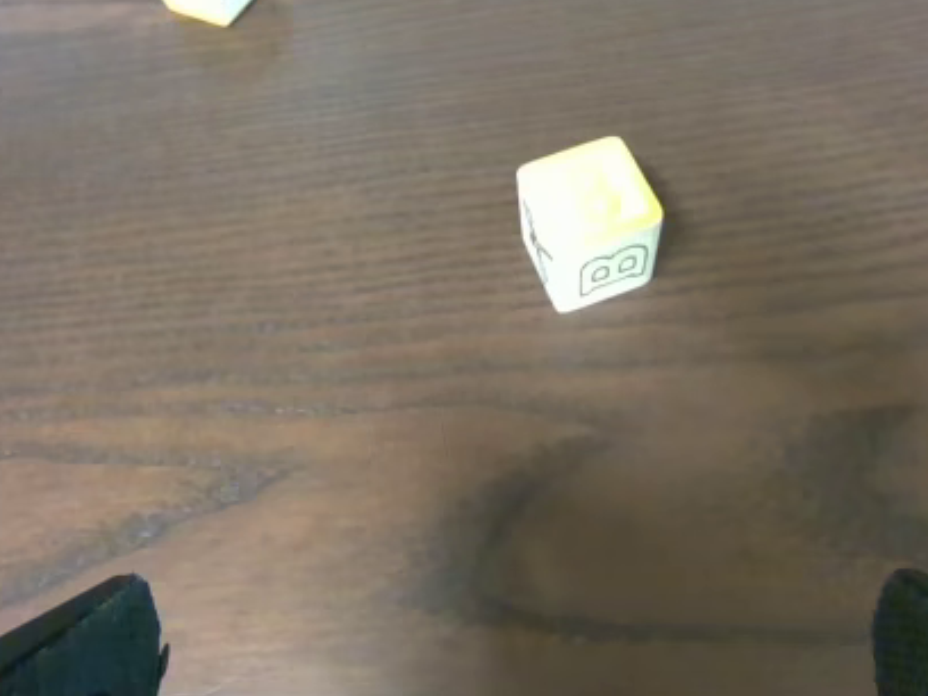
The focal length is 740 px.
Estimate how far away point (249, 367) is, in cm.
20.8
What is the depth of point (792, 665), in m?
0.164
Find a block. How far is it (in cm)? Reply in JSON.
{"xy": [585, 194], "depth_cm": 18.7}
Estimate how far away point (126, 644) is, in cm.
8.8
